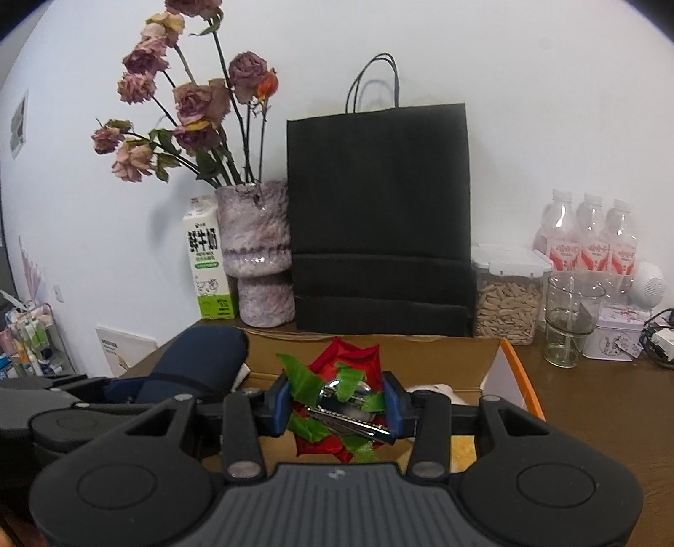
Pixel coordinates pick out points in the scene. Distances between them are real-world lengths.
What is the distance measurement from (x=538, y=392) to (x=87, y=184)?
123.6 centimetres

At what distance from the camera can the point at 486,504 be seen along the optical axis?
4.3 cm

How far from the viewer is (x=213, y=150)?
395mm

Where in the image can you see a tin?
(615,337)

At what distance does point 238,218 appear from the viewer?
0.445 metres

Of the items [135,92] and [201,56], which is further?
[201,56]

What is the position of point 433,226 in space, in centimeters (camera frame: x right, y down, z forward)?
(12.0, -9.8, 37.3)

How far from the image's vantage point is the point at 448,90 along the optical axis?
0.384 m

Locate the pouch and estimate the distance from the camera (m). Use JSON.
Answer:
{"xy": [198, 362], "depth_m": 0.199}

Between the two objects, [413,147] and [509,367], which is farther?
[413,147]

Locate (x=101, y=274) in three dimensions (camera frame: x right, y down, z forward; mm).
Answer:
(-802, -100, 842)

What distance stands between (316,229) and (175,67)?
554 mm

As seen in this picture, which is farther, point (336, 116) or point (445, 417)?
point (336, 116)

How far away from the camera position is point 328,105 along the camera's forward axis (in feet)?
1.479

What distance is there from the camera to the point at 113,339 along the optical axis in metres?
0.942

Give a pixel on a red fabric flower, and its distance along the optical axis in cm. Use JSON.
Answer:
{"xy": [350, 358], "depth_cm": 13.4}

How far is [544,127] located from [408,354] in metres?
0.415

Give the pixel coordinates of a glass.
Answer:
[569, 320]

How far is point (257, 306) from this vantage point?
0.511 m

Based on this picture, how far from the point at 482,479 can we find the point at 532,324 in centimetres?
41.4

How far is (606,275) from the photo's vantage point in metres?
0.356
